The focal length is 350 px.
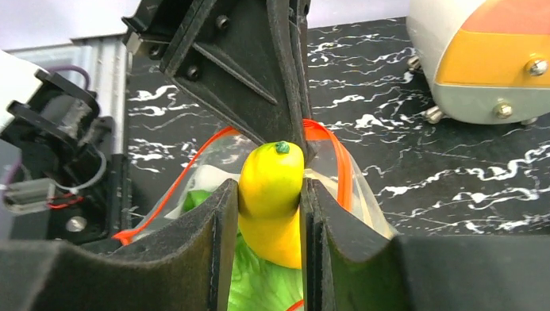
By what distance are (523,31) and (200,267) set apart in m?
0.458

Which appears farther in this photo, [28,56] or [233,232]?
[28,56]

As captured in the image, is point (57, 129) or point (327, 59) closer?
point (57, 129)

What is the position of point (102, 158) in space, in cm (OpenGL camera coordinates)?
(-22.7, -0.3, -46.2)

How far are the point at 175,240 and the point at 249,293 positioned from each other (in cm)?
9.6

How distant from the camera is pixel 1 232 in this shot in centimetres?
42.2

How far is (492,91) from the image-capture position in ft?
1.467

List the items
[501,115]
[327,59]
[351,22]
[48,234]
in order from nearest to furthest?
1. [48,234]
2. [501,115]
3. [327,59]
4. [351,22]

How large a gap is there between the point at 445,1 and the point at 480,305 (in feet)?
1.586

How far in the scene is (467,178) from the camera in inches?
18.50

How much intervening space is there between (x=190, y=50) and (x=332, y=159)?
8.7cm

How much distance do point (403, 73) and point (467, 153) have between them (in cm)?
18.5

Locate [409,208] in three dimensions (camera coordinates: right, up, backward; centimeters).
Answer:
(17.5, -6.9, -44.2)

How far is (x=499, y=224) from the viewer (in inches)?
16.85

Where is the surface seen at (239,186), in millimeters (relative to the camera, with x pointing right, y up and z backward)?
(-14, -12, -139)

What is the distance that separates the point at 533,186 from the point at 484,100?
13.9 cm

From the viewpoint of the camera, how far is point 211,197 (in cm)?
11.8

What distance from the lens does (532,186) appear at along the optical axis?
46.2cm

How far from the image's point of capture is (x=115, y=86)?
575mm

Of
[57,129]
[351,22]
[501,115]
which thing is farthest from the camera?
[351,22]

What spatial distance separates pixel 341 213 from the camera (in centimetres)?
10.1

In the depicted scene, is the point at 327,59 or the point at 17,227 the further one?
the point at 327,59

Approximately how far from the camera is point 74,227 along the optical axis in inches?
16.51
